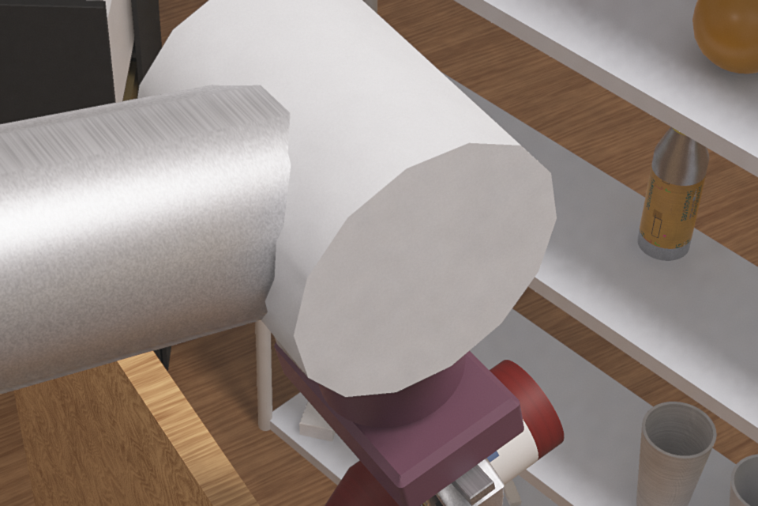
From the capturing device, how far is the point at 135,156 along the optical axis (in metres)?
0.486

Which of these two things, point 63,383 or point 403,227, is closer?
point 403,227

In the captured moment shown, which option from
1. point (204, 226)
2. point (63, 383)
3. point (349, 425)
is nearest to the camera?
point (204, 226)

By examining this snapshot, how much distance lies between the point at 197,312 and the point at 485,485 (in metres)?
0.183

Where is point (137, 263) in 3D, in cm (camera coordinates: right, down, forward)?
(-7.2, 0.3, 47.8)

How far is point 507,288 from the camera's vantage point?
0.560 metres

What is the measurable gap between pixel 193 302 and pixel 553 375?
1245mm

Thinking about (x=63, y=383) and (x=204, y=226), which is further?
(x=63, y=383)

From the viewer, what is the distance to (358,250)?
0.501m

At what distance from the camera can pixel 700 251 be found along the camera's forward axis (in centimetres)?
148.8

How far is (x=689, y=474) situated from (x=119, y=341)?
1101 mm

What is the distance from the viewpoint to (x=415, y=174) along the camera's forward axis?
494mm

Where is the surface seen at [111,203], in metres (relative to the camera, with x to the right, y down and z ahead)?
(-0.079, -0.015, 0.475)

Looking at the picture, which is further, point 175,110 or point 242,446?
point 242,446

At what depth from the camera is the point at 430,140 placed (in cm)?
50.0

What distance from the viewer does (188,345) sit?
2.099m

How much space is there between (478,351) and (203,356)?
48.5 centimetres

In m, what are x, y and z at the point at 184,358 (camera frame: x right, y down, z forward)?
(-0.252, 0.136, 2.081)

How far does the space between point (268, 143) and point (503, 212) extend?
82 mm

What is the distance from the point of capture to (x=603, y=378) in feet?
5.618

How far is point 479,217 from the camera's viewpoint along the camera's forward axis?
0.526 meters

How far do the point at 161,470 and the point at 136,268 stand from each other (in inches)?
16.07

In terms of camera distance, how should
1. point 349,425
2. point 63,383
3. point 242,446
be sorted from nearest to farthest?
point 349,425 → point 63,383 → point 242,446
